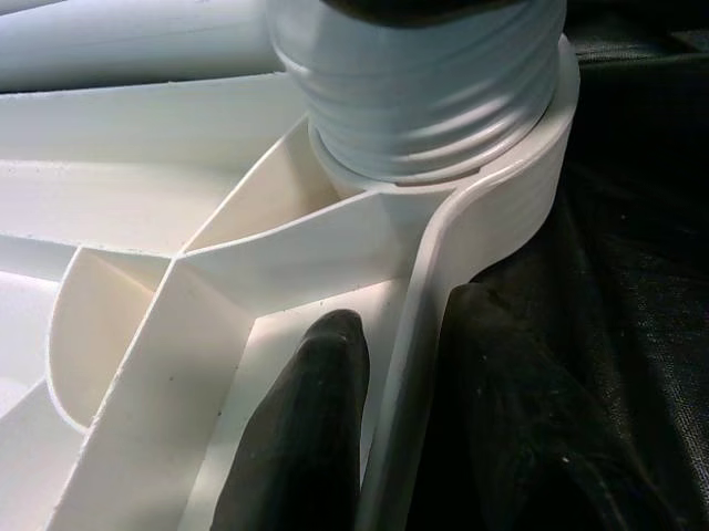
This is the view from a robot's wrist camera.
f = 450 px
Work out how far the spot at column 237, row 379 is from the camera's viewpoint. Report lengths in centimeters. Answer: 13.4
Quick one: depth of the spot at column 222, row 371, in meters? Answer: 0.131
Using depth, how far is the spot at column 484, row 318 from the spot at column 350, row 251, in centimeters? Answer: 4.1
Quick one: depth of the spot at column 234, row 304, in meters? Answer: 0.134
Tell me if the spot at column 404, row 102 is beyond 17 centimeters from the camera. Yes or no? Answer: No
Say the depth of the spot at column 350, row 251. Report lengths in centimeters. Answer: 11.1
